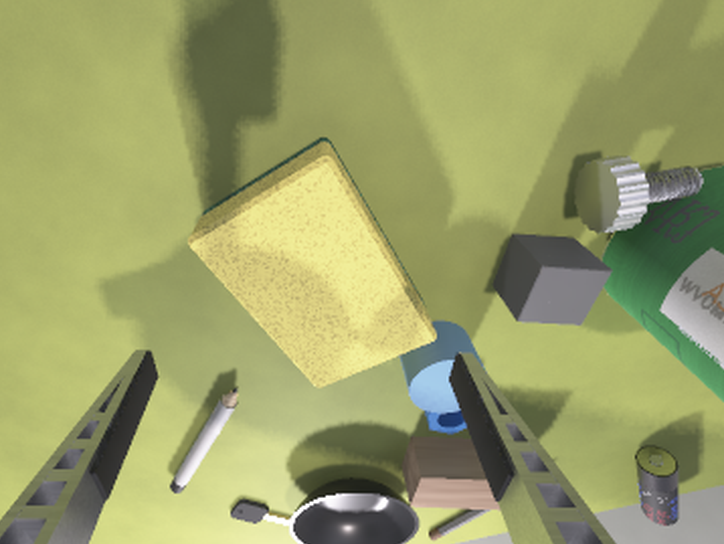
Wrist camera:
Find the left/right offset of the pen located at (x=205, y=439) relative to the tips of the gripper. [centimetres]
Answer: 6.4 cm to the left
Must the jaws be moved left so they line up with the cap? Answer yes or no.
Answer: no
quick check: the block located at (x=445, y=474) left or right of the tool tip
Answer: right
